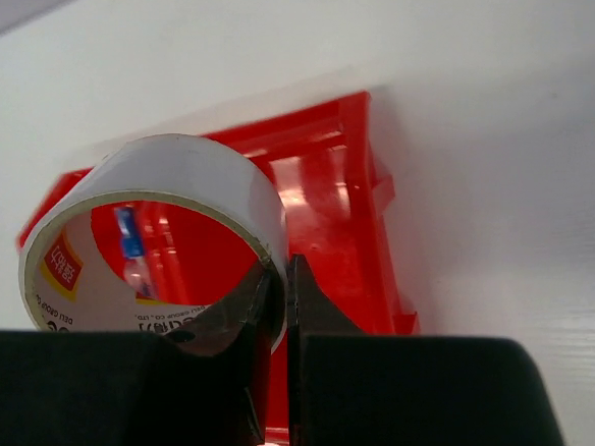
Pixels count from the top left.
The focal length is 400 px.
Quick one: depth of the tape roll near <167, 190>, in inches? 4.3 in
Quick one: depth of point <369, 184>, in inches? 7.3 in
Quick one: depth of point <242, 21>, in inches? 10.2 in
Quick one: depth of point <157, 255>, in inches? 8.9 in
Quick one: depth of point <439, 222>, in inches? 9.6 in
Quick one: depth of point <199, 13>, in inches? 10.6 in
